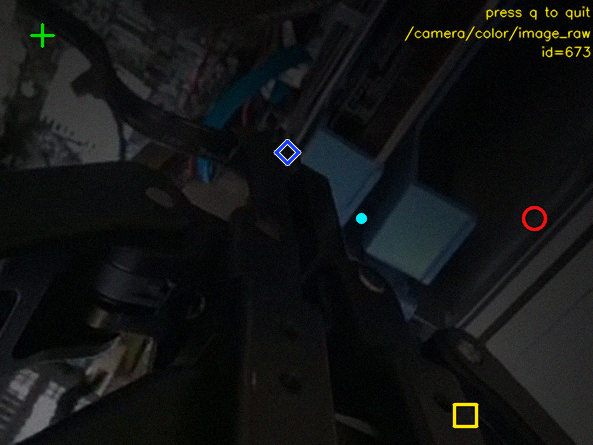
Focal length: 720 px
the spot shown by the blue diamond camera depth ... 16.3 centimeters.
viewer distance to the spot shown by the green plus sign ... 33.5 centimeters.
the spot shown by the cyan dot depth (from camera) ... 22.1 centimeters.
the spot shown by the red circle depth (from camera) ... 20.5 centimeters.
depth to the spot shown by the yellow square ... 9.7 centimeters.
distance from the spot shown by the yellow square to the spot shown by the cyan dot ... 12.7 centimeters.
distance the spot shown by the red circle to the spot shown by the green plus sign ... 24.6 centimeters.
